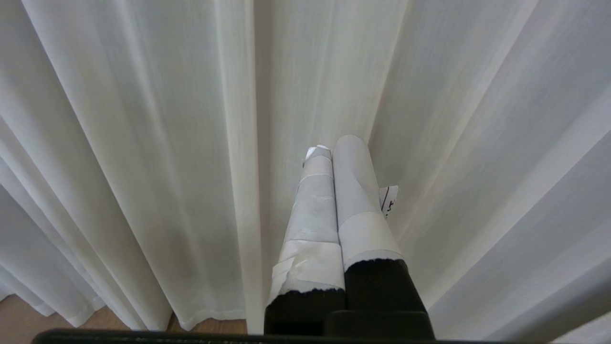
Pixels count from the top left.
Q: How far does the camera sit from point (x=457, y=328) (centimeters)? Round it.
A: I'd say 75 centimeters.
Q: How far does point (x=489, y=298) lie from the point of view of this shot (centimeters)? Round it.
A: The camera is 64 centimeters from point (x=489, y=298).
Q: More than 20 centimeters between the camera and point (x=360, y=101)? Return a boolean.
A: true
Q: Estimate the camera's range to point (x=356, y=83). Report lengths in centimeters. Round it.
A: Depth: 40 centimeters.
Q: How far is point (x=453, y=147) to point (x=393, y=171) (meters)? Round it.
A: Roughly 0.10 meters.
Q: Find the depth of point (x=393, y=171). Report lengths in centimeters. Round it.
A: Roughly 50 centimeters.
